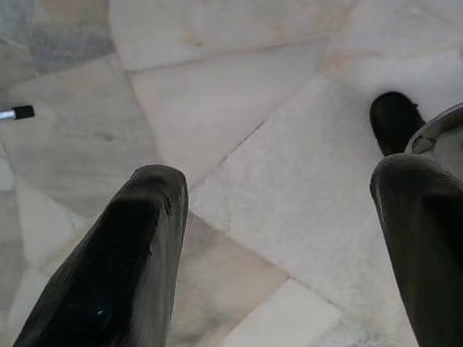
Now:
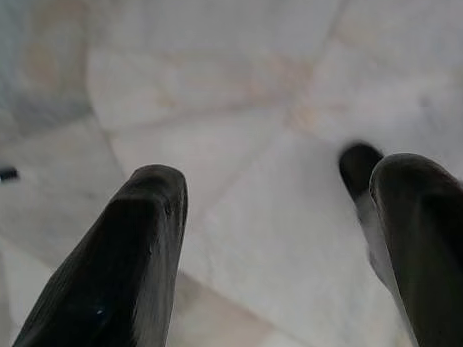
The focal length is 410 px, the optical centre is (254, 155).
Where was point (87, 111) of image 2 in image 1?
[108, 47]
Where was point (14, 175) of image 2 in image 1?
[31, 113]
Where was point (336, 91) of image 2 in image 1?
[373, 37]
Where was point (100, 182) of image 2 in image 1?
[119, 123]
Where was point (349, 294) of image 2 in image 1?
[369, 248]
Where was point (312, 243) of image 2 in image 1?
[335, 195]
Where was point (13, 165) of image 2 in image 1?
[29, 102]
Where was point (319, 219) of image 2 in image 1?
[345, 170]
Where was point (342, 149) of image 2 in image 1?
[374, 99]
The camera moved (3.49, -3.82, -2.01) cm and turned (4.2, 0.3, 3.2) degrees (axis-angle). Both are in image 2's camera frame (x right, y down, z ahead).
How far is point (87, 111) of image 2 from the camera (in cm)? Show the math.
Match in image 1: (108, 47)
Lens distortion: small
Without the rotation = (108, 47) rotated by (-4.2, -0.3, -3.2) degrees = (103, 87)
Shift in y = 87 − 111 = -24 px
Pixels from centre = 87 − 155 = -68 px
Depth = (focal length × move down − pixels from centre × move ahead) ÷ shift = (410 × (-3.82) − (-68) × (-2.01)) ÷ (-24) = (-1566.2 − 136.68) ÷ (-24) = -1702.88 ÷ (-24) = 71.0 cm
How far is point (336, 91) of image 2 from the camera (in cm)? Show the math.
Match in image 1: (373, 37)
Lens distortion: small
Without the rotation = (373, 37) rotated by (-4.2, -0.3, -3.2) degrees = (363, 63)
Shift in y = 63 − 91 = -28 px
Pixels from centre = 63 − 155 = -92 px
Depth = (focal length × move down − pixels from centre × move ahead) ÷ shift = (410 × (-3.82) − (-92) × (-2.01)) ÷ (-28) = (-1566.2 − 184.92) ÷ (-28) = -1751.12 ÷ (-28) = 62.5 cm
